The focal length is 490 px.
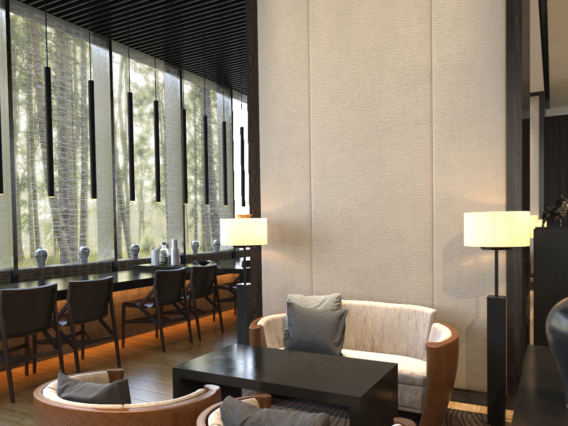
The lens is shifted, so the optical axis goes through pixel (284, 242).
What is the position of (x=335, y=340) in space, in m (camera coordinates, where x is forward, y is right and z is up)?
(3.33, 0.35, -0.67)

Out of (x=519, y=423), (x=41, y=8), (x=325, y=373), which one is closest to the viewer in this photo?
(x=519, y=423)

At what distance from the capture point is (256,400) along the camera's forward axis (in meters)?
1.98

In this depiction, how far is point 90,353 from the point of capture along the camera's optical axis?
4.98 metres

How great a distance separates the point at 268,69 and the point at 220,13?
2562mm

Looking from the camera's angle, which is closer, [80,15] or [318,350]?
[318,350]

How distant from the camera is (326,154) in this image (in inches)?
153

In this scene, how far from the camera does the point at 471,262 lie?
3.39 metres

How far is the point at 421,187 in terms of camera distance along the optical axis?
354 centimetres

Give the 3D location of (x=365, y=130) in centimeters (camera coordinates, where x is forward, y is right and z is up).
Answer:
(372, 62, 84)

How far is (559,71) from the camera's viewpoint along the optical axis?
10.2 meters

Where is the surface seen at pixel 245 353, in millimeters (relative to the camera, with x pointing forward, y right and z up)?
(2837, -223, -644)

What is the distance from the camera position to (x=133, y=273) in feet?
20.1

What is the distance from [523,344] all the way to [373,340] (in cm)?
101

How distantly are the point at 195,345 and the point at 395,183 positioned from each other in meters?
2.83

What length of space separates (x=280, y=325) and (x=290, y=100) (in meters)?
1.82

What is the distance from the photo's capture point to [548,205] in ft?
44.7

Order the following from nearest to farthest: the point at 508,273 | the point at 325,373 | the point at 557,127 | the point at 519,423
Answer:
the point at 519,423
the point at 325,373
the point at 508,273
the point at 557,127

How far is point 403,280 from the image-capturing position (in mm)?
3623

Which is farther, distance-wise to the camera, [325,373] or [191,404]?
[325,373]

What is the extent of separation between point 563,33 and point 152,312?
311 inches

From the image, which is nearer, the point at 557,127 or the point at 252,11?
the point at 252,11

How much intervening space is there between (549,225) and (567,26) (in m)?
4.95
